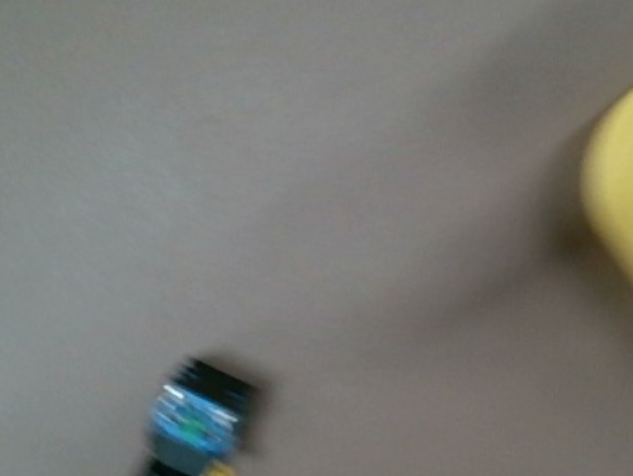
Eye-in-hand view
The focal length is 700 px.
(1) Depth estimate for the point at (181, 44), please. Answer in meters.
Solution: 0.289 m
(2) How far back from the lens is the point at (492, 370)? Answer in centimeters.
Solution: 29.0 cm
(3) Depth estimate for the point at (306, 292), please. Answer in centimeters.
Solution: 29.9 cm
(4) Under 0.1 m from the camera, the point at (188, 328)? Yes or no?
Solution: no
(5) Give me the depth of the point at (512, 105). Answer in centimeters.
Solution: 26.8 cm
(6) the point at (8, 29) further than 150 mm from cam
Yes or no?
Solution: yes
